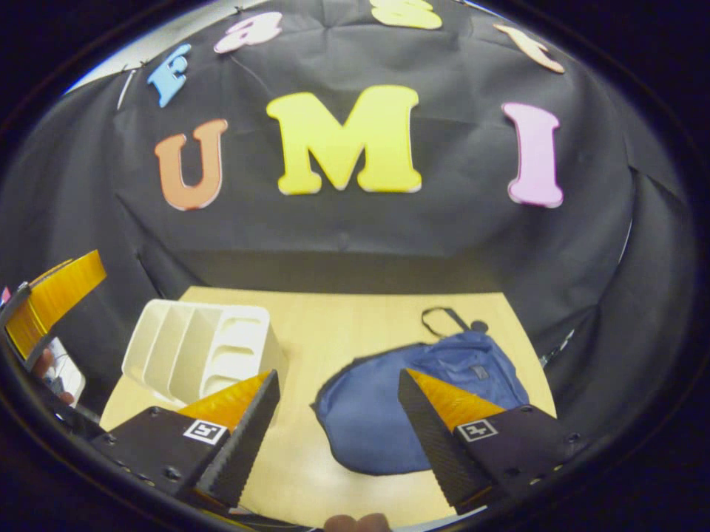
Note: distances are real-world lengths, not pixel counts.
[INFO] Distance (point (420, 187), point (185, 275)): 89.2cm.
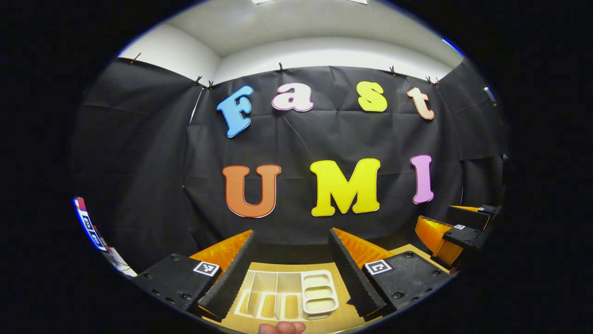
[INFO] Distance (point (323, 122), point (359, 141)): 19.5cm.
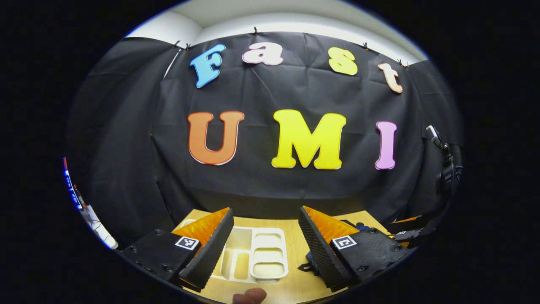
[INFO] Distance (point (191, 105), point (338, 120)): 70.5cm.
